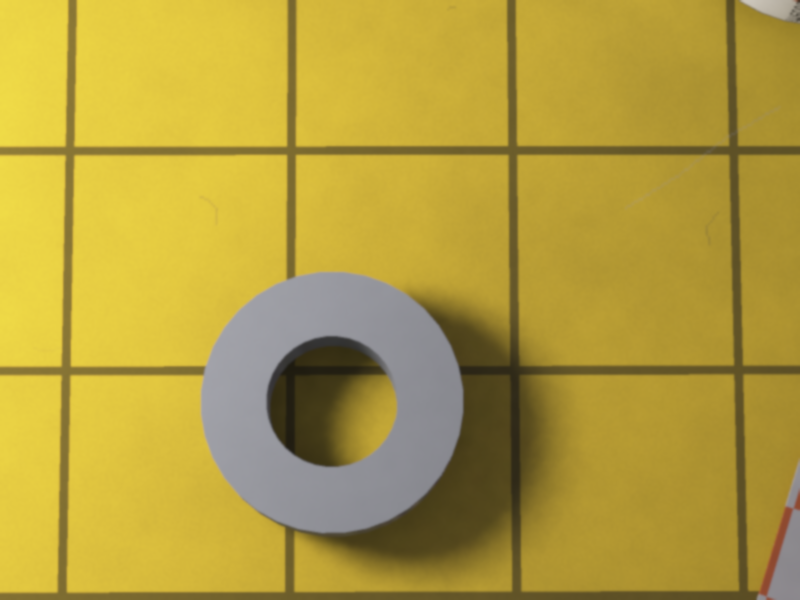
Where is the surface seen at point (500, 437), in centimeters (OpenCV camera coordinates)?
(2.5, 3.4, 60.2)

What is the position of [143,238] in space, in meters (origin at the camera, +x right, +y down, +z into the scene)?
(-0.065, -0.016, 0.609)

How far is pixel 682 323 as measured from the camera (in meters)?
0.607

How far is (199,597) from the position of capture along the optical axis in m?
0.596

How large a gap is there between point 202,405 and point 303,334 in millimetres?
30

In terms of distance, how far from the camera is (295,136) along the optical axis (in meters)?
0.613

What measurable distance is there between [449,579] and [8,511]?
111 mm

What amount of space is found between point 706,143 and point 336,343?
0.108 metres

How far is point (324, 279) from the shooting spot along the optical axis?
0.588 m

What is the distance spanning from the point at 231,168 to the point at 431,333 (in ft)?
0.230

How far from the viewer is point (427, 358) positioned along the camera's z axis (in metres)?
0.586

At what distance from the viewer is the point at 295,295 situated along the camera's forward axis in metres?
0.588

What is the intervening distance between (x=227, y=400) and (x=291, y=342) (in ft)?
0.069

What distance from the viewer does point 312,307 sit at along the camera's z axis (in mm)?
587

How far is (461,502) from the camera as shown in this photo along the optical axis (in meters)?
0.600

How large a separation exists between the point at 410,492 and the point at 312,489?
0.024 metres

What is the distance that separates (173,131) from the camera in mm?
613

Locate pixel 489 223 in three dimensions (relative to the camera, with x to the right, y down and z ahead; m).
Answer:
(0.023, -0.019, 0.610)
